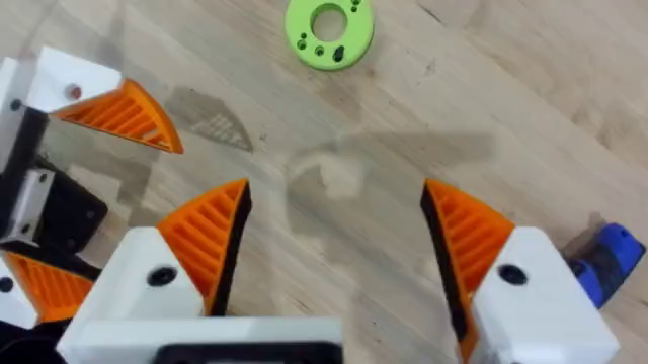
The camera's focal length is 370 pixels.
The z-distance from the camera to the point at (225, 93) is 40.3 cm.
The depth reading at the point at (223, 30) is 39.6 cm.
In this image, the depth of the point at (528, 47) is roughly 38.2 cm.
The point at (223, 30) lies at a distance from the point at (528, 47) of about 31.9 cm.
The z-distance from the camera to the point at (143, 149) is 41.5 cm.
